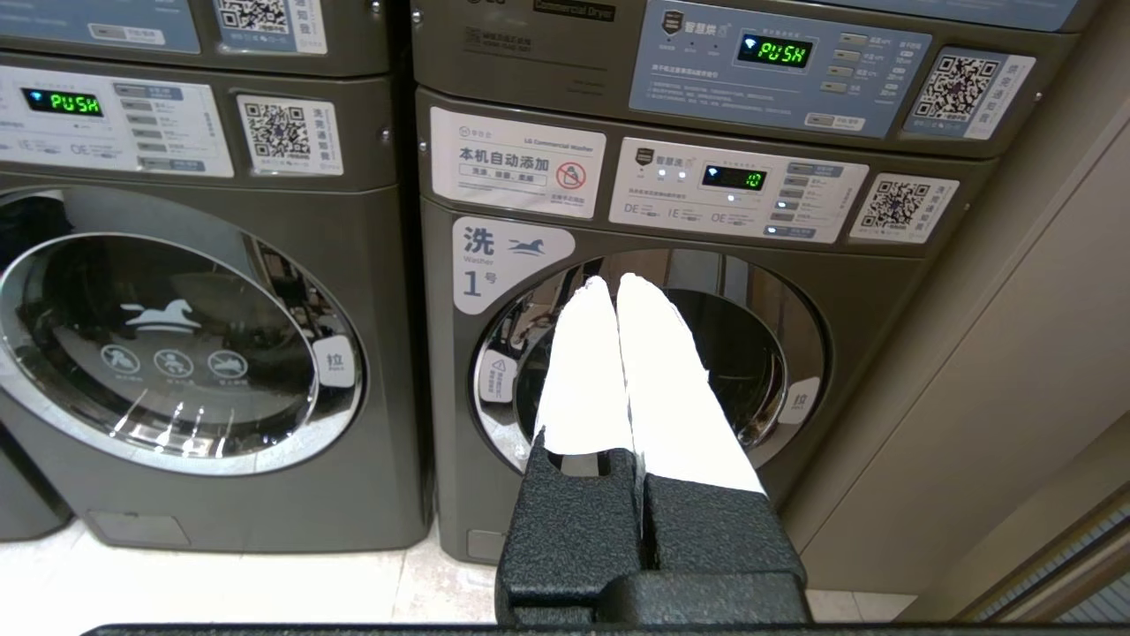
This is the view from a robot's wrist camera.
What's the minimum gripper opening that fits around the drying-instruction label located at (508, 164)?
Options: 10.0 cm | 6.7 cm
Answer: 10.0 cm
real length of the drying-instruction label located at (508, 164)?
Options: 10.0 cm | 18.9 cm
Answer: 18.9 cm
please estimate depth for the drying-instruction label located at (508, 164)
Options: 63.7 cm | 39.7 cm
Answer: 63.7 cm
